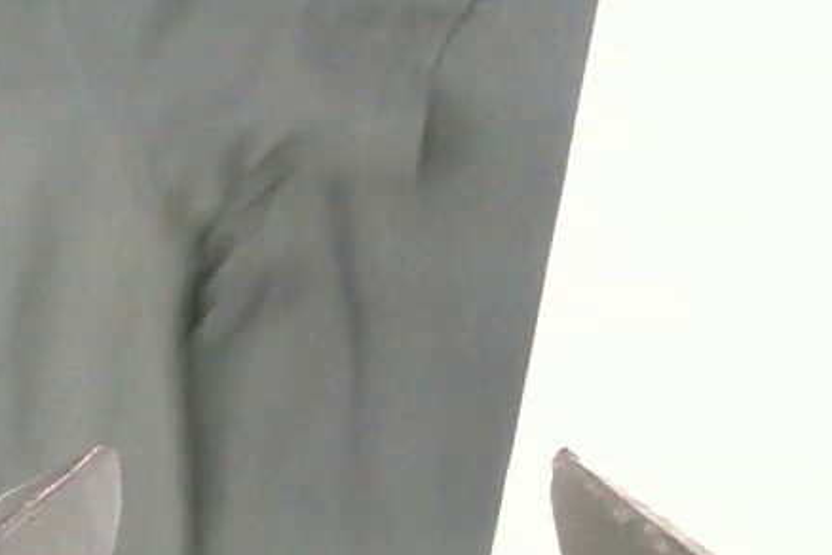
Operator: Does the ray from the fingers go within 10 mm of the dark cloth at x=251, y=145?
Robot: Nope.
Operator: How far must the jaws travel forward to reach the level of the dark cloth? (Unit: millimeters)
Robot: 137 mm.
